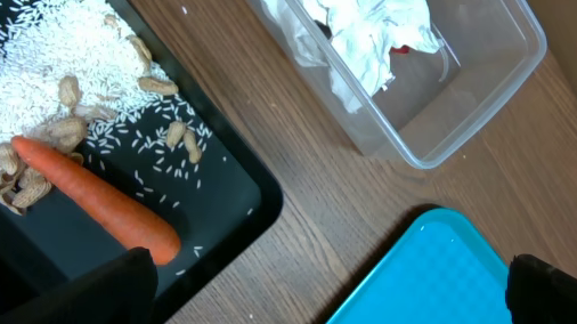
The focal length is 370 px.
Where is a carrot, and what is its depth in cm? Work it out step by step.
Position in the image: (128, 220)
Edge pixels: (12, 139), (175, 256)
Size in pixels = √((175 - 12)² + (256 - 139)²) = 201 px
Real size ≈ 13.9 cm
Depth = focal length · real size / size in pixels = 370 · 13.9 / 201 = 25.6 cm
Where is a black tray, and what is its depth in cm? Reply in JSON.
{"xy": [43, 246], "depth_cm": 26.6}
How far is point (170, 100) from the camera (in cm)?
30.5
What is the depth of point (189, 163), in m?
0.307
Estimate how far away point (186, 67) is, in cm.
31.5
